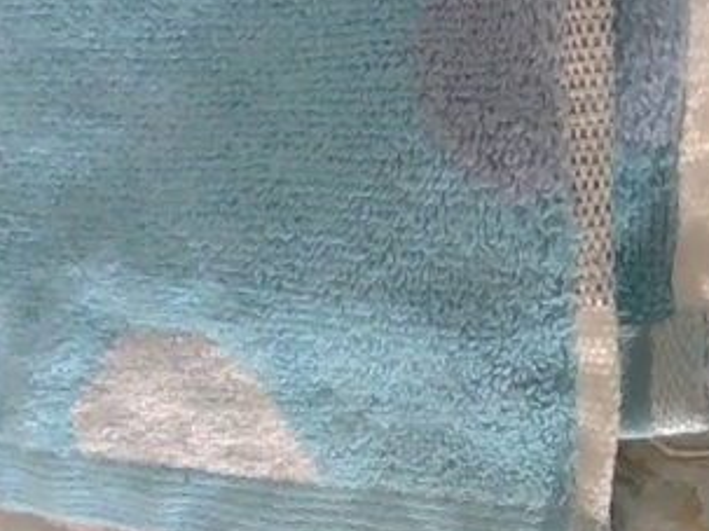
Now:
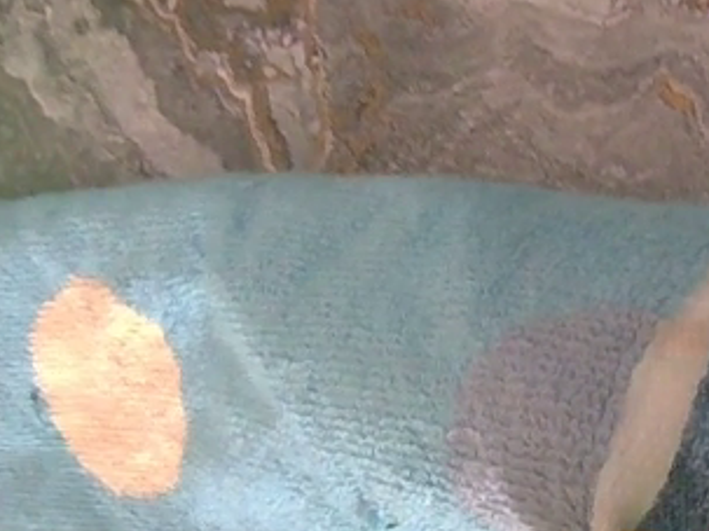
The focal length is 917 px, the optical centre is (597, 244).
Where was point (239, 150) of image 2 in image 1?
out of view
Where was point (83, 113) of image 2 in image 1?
out of view
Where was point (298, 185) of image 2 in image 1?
out of view
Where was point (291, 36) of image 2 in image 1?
out of view
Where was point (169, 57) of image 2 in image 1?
out of view
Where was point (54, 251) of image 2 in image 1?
out of view
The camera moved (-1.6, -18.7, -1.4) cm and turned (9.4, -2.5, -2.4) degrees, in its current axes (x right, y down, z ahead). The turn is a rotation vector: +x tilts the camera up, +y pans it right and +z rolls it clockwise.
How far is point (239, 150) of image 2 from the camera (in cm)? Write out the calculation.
Same point in image 1: out of view, so can't triangulate
Depth ≈ 18.4 cm
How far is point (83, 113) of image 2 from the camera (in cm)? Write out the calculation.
Same point in image 1: out of view, so can't triangulate
Depth ≈ 19.9 cm
